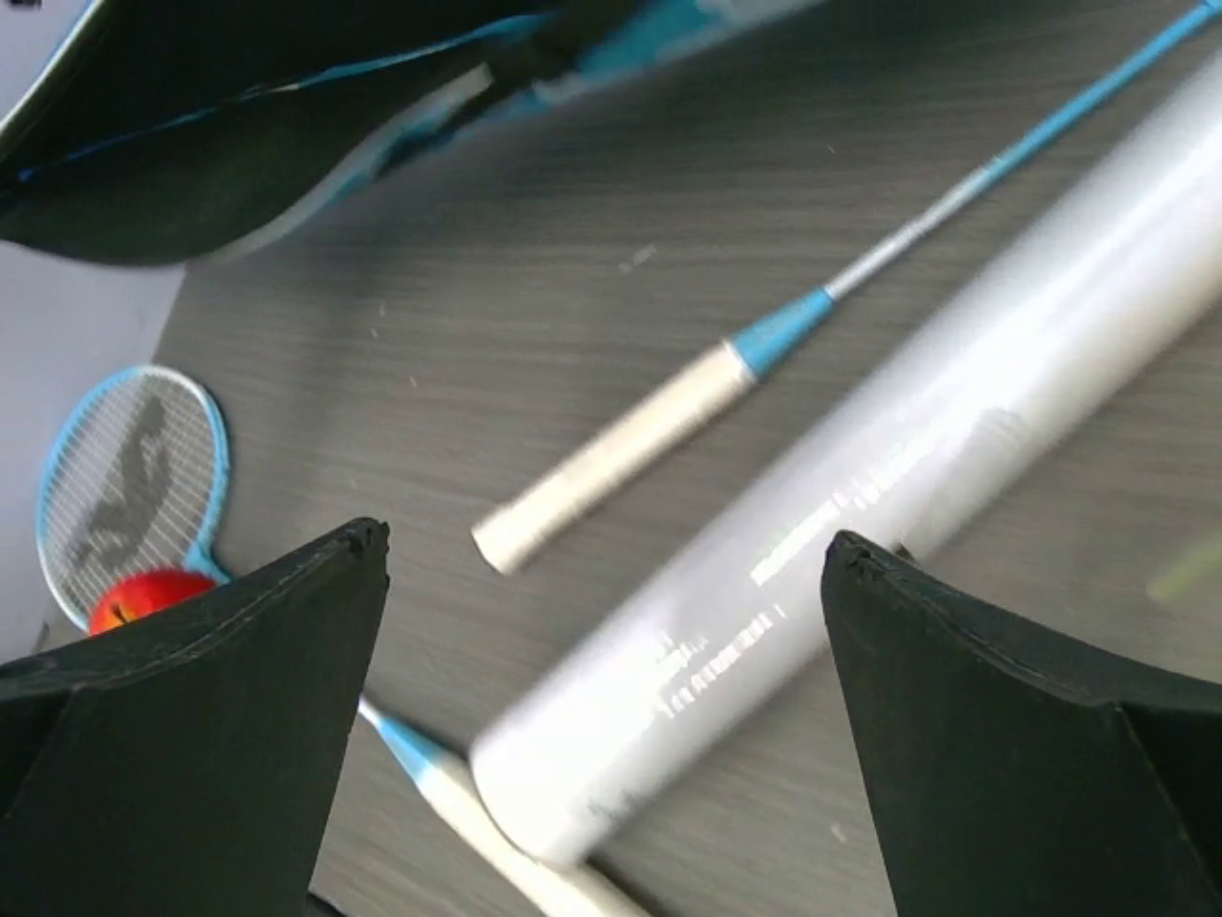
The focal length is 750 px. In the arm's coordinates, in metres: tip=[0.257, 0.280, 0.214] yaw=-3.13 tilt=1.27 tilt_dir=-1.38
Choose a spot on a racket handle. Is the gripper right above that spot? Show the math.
Racket handle: pixel (715, 381)
Spot straight below the gripper: (801, 629)
Offset right in the picture ≈ -0.039 m
Offset up in the picture ≈ 0.119 m
Picture right, in the arm's axes = (cos(yaw), sin(yaw)) = (cos(-3.13), sin(-3.13)) = (-1.000, -0.012)
Picture up, in the arm's axes = (-sin(yaw), cos(yaw)) = (0.012, -1.000)
Move = offset right * picture right + offset up * picture up = -0.039 * (-1.000, -0.012) + 0.119 * (0.012, -1.000) = (0.040, -0.119) m
Goal = tip + move = (0.257, 0.280) + (0.040, -0.119) = (0.297, 0.161) m
Length of the move = sqrt(0.040^2 + (-0.119)^2) = 0.126 m
Lined up (within 0.02 m)? 0.126 >= 0.02, so no
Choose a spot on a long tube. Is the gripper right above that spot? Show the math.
Long tube: pixel (1114, 276)
Spot straight below the gripper: (801, 629)
Offset right in the picture ≈ 0.117 m
Offset up in the picture ≈ 0.109 m
Picture right, in the arm's axes = (cos(yaw), sin(yaw)) = (cos(-3.13), sin(-3.13)) = (-1.000, -0.012)
Picture up, in the arm's axes = (-sin(yaw), cos(yaw)) = (0.012, -1.000)
Move = offset right * picture right + offset up * picture up = 0.117 * (-1.000, -0.012) + 0.109 * (0.012, -1.000) = (-0.116, -0.110) m
Goal = tip + move = (0.257, 0.280) + (-0.116, -0.110) = (0.141, 0.170) m
Length of the move = sqrt((-0.116)^2 + (-0.110)^2) = 0.160 m
Lined up (within 0.02 m)? 0.160 >= 0.02, so no
